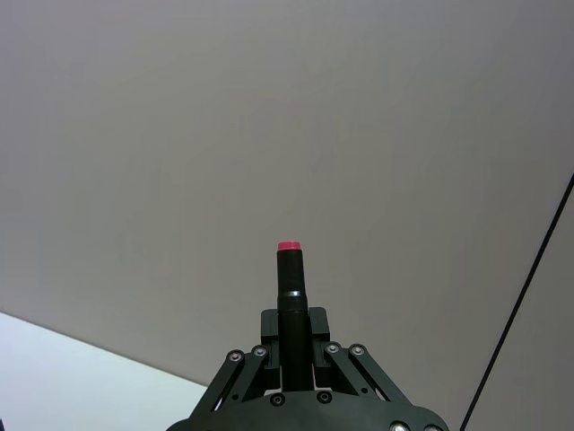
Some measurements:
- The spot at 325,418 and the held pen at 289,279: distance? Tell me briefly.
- Straight line: 6.5cm.
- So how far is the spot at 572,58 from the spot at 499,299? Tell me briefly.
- Roughly 19.9cm in a straight line.
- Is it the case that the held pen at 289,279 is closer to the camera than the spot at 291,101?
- yes
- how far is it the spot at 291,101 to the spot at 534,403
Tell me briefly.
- ~36.3cm
